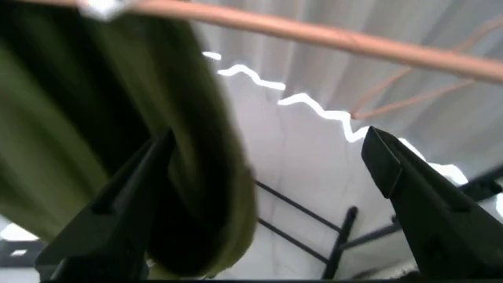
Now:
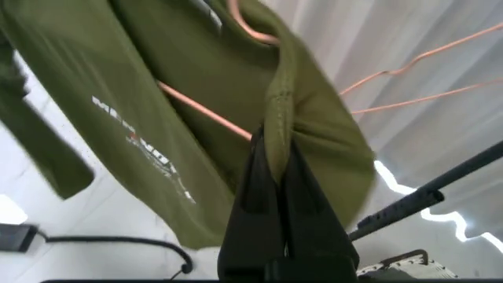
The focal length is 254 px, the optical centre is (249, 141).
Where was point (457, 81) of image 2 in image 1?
[498, 43]
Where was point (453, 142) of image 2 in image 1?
[492, 113]
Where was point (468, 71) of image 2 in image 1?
out of view
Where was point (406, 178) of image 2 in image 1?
[437, 155]
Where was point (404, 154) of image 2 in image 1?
[433, 130]
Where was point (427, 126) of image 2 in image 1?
[461, 98]
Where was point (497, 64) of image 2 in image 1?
out of view
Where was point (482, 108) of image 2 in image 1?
out of view
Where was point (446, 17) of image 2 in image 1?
out of view
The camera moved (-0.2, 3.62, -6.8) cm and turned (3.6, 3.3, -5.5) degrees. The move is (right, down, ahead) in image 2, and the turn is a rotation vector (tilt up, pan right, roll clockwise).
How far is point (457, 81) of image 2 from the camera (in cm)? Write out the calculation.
Same point in image 1: (498, 43)
Lens distortion: too large to triangulate
Depth by eye ~ 89.8 cm
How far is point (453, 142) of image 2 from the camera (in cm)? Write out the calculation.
Same point in image 1: (492, 113)
Lens distortion: too large to triangulate
Depth by eye ~ 105.3 cm
